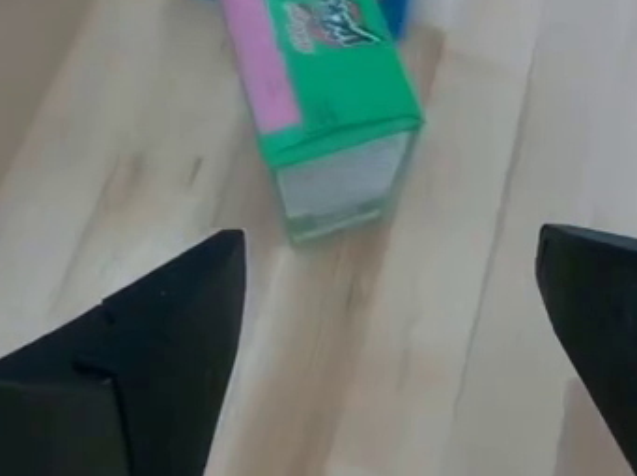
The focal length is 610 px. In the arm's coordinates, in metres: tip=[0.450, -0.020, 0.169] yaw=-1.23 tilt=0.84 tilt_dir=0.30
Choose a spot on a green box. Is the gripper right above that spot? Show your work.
Green box: at (320, 73)
Spot straight below the gripper: (346, 379)
Gap right in the picture ≈ -0.012 m
Gap up in the picture ≈ 0.061 m
Picture right, in the arm's axes = (cos(yaw), sin(yaw)) = (cos(-1.23), sin(-1.23)) = (0.334, -0.942)
Picture up, in the arm's axes = (-sin(yaw), cos(yaw)) = (0.942, 0.334)
Move = gap right × picture right + gap up × picture up = -0.012 × (0.334, -0.942) + 0.061 × (0.942, 0.334) = (0.053, 0.032) m
Goal = tip + move = (0.450, -0.020) + (0.053, 0.032) = (0.503, 0.012) m
Distance to move = √(0.053² + 0.032²) = 0.062 m
Lined up (within 0.02 m)? 0.062 ≥ 0.02, so no
